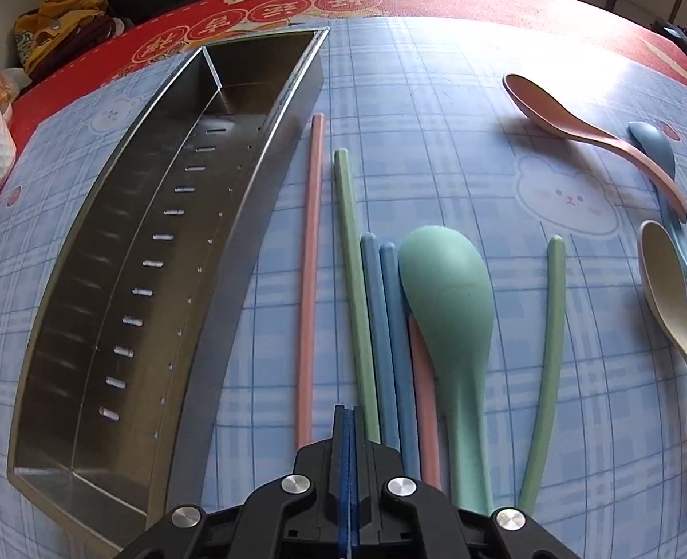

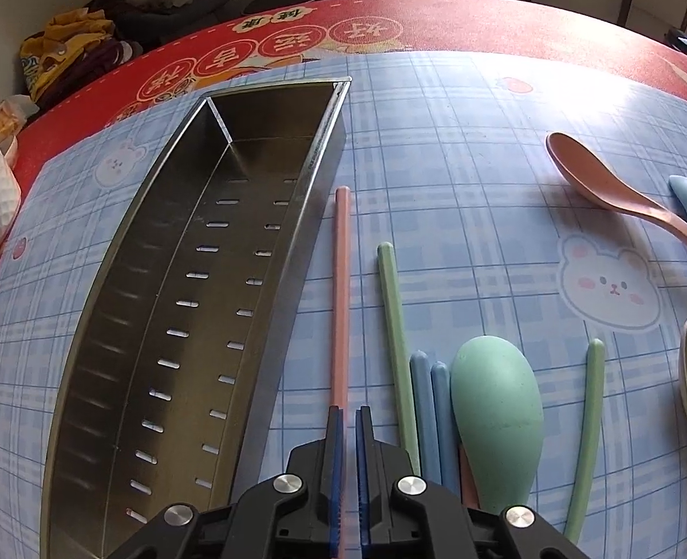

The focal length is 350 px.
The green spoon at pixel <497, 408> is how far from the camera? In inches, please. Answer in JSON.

{"answer_in": 4.2}

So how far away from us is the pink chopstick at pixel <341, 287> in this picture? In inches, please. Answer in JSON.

{"answer_in": 6.1}

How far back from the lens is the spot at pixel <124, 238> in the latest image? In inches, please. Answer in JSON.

{"answer_in": 5.7}

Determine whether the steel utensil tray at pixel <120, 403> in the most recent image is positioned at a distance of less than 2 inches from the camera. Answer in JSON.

{"answer": false}

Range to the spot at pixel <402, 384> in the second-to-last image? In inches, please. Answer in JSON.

{"answer_in": 5.0}

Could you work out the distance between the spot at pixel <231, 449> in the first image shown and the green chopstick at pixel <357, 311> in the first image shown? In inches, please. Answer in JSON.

{"answer_in": 3.0}

